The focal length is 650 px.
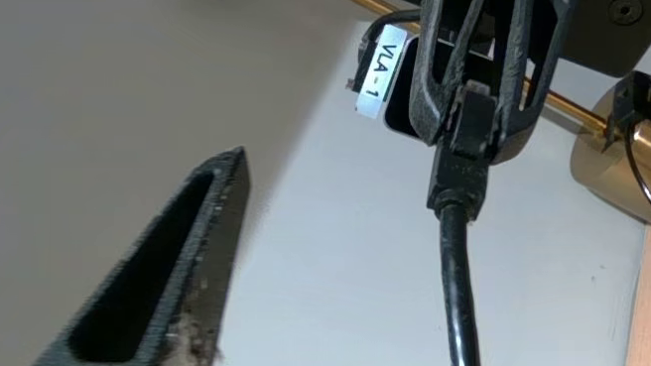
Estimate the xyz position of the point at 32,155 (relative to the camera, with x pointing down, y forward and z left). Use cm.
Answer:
(-2.2, 54.8, 23.3)

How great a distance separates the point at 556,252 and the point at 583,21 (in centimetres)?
48.7

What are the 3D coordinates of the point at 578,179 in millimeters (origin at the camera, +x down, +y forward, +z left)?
(-4, 645, -264)

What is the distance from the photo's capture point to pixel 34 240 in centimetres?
52.3

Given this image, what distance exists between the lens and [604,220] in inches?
26.50

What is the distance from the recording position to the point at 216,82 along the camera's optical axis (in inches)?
24.29

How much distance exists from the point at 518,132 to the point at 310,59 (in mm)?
528

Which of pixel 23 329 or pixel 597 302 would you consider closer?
pixel 23 329

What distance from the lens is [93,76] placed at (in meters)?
0.59

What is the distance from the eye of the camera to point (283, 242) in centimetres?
57.2

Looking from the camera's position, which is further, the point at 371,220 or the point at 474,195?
the point at 371,220

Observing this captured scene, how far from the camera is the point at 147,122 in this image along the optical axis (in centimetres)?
58.5

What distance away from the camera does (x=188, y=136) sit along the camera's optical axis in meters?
0.59

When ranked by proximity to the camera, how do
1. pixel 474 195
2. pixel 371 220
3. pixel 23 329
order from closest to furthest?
pixel 474 195
pixel 23 329
pixel 371 220

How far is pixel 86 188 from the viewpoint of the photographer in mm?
548

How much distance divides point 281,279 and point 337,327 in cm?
6.4

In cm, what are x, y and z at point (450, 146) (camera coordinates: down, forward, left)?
(-0.8, 13.9, -2.8)

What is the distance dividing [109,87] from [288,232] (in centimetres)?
20.0

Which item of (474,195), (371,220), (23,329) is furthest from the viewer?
(371,220)

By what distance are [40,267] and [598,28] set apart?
17.86 inches

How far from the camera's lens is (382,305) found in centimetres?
57.1

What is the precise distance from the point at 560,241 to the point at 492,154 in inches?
21.70

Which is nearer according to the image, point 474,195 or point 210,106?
point 474,195
